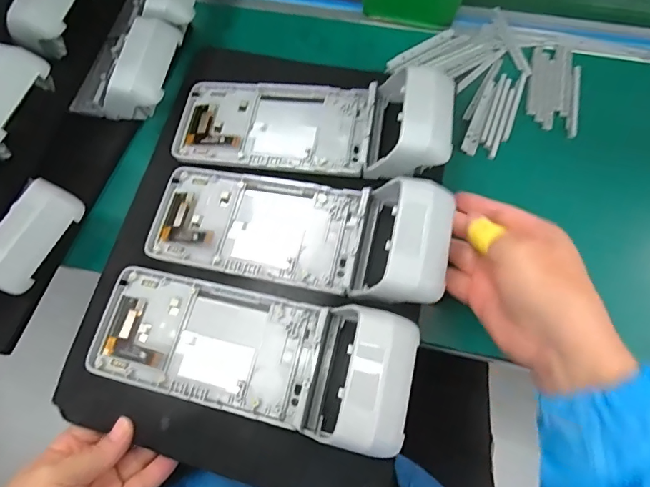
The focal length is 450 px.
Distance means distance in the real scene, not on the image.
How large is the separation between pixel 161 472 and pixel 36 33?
1.127ft

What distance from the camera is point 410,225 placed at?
0.285m

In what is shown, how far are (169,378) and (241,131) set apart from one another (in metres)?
0.206

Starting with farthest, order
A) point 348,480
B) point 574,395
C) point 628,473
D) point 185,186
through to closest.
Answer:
point 185,186
point 348,480
point 574,395
point 628,473

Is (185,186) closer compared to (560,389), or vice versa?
(560,389)

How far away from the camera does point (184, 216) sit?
0.354 metres

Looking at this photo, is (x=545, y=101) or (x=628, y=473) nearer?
(x=628, y=473)

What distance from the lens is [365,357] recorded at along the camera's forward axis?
0.858 feet

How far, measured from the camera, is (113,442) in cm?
30.0

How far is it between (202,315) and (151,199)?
0.111 meters

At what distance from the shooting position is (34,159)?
0.347 m

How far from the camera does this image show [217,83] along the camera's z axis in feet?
1.330

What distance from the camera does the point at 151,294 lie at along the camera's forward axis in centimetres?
33.6

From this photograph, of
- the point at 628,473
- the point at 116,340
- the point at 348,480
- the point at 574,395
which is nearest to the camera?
the point at 628,473

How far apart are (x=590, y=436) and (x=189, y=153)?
0.335 metres

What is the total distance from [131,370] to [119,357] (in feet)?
0.047

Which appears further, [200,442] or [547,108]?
[547,108]

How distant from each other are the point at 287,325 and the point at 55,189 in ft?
0.656

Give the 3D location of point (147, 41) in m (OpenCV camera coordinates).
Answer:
(-0.148, -0.169, 0.365)

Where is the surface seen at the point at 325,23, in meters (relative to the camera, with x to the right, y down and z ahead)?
(0.000, -0.226, 0.454)

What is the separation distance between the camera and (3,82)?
311mm

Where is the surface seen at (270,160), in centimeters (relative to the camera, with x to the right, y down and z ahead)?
(-4.5, -6.9, 36.7)

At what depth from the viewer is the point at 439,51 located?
0.425 meters
